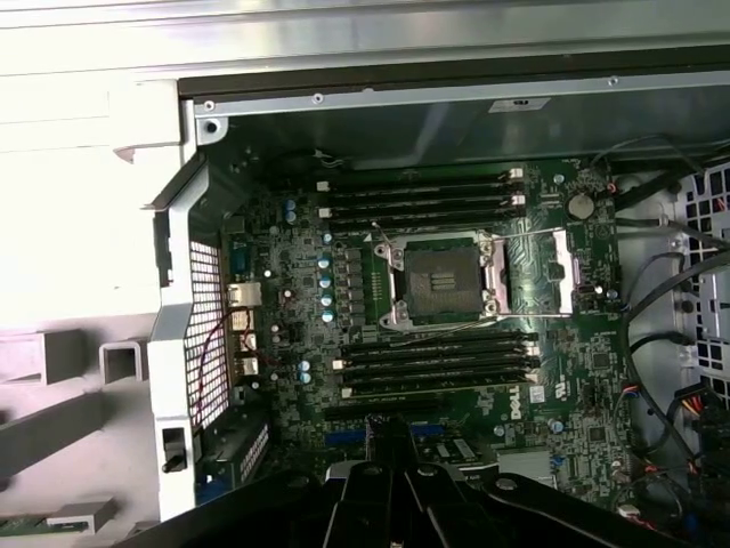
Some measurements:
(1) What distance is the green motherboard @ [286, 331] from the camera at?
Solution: Estimated at 35.1 centimeters.
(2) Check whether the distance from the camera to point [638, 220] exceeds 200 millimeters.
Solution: Yes
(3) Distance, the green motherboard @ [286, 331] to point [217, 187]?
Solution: Roughly 14.3 centimeters in a straight line.
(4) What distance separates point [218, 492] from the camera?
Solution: Depth: 23.7 centimeters.
